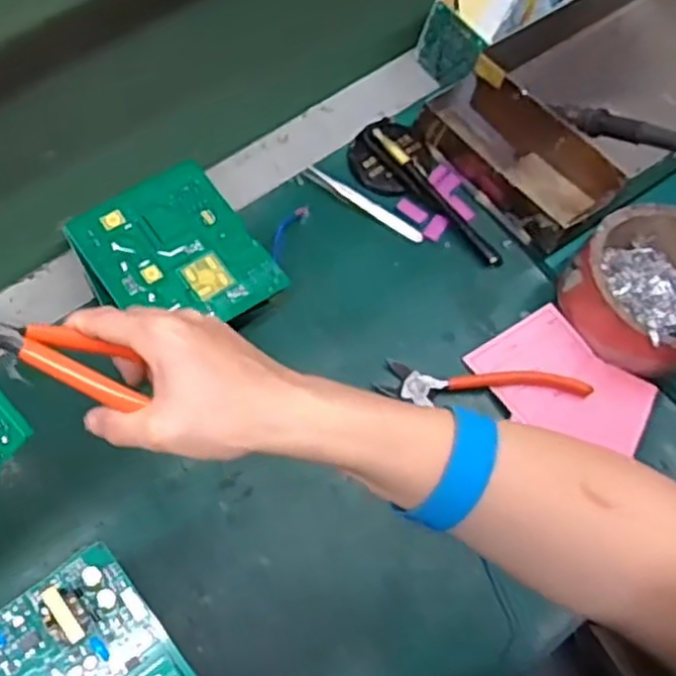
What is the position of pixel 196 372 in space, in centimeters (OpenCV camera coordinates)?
(-6.2, 1.5, 32.3)

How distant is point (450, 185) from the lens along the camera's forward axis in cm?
66.0

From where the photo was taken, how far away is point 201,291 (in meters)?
0.530

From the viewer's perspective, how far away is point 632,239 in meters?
0.660

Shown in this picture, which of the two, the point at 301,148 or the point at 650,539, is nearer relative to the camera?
the point at 650,539

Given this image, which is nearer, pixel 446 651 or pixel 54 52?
pixel 446 651

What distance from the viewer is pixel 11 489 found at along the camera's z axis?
47.8 cm

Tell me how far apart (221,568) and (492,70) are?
440 mm

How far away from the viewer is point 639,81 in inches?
29.44

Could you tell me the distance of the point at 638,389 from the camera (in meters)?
0.607

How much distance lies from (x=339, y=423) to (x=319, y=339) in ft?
0.873

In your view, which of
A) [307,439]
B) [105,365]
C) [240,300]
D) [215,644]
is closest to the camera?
[307,439]

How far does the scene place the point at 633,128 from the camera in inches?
24.80

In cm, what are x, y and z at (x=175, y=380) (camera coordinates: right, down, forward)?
(-7.2, 1.9, 32.1)

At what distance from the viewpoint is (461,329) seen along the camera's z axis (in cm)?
61.0

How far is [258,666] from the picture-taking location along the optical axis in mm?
471

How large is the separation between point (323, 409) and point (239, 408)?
3.6 centimetres

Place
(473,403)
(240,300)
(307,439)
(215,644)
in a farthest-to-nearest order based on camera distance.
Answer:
1. (473,403)
2. (240,300)
3. (215,644)
4. (307,439)

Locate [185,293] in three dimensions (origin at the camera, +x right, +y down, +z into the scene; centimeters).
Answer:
(-11.0, -3.2, 52.7)

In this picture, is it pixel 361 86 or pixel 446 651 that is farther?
pixel 361 86

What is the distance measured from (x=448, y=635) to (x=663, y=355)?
0.819ft

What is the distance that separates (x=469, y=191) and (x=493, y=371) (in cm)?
16.2

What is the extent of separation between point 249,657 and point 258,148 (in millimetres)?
406
